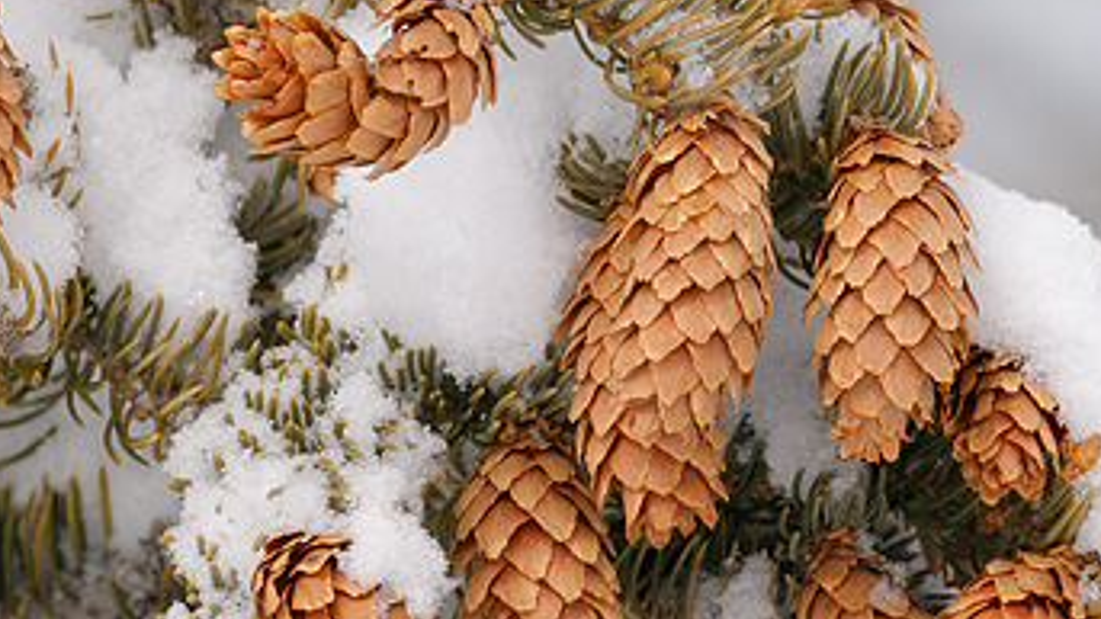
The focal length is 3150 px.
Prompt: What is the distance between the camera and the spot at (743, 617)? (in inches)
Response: The distance from the camera to the spot at (743, 617) is 18 inches.

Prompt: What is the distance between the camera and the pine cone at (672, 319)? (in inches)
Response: The distance from the camera to the pine cone at (672, 319) is 17 inches.

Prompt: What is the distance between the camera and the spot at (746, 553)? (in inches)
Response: The distance from the camera to the spot at (746, 553) is 18 inches.

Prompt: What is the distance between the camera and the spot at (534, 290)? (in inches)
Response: The distance from the camera to the spot at (534, 290) is 18 inches.

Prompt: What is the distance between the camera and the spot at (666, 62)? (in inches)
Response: The distance from the camera to the spot at (666, 62) is 18 inches.

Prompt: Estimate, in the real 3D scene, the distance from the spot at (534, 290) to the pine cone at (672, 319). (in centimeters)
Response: The actual distance between the spot at (534, 290) and the pine cone at (672, 319) is close to 4 centimeters.

